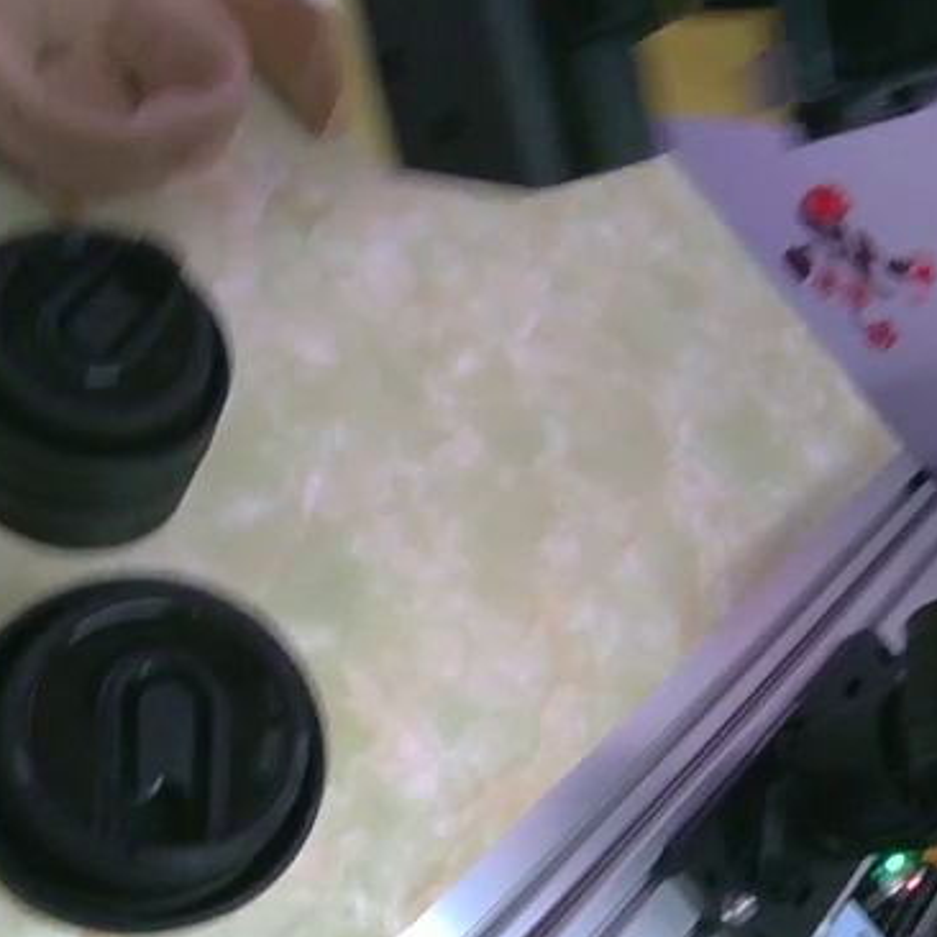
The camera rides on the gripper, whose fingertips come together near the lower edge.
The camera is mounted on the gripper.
The along-axis distance from the fingertips to the takeout coffee at (136,756) works out to 4 inches.
With the gripper as reference, the takeout coffee at (136,756) sits to the left.
